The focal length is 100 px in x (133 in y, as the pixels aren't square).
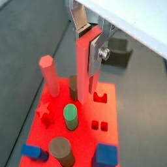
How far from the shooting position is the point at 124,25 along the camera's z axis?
7.0cm

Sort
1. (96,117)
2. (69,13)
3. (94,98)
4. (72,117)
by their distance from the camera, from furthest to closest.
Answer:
(94,98), (96,117), (72,117), (69,13)

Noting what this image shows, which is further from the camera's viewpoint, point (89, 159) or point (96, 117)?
point (96, 117)

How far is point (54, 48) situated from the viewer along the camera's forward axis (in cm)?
48.0

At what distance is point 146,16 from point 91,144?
0.241 metres

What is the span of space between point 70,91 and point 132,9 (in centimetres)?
23.5

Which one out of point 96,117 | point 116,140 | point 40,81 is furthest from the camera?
point 40,81

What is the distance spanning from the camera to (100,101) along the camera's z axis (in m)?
0.332

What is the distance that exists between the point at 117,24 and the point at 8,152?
36.1 centimetres

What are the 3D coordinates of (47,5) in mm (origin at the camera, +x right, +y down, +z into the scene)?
(-167, -288, 493)

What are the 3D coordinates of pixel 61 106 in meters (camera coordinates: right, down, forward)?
(-0.059, 0.049, 0.305)

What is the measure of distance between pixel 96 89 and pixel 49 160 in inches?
7.84

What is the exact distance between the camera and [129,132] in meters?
0.316

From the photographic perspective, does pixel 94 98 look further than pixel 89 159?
Yes

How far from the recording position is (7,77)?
0.315 meters

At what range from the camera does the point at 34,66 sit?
39.2cm

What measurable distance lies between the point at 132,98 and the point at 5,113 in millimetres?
416

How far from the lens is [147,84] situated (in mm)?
399

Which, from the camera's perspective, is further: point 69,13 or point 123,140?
point 123,140

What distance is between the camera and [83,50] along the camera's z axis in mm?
121

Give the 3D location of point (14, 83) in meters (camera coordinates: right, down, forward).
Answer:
(-0.217, -0.001, 0.326)

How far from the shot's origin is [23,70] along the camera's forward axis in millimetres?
355

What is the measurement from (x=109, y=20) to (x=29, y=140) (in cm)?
28.0
